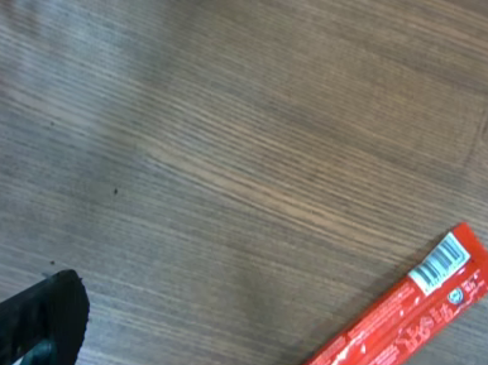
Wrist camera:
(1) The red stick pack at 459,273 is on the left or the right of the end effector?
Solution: Right
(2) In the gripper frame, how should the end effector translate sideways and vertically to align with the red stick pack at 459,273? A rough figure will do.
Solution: 9cm right and 8cm down
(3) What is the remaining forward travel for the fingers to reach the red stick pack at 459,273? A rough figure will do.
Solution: Approximately 9cm
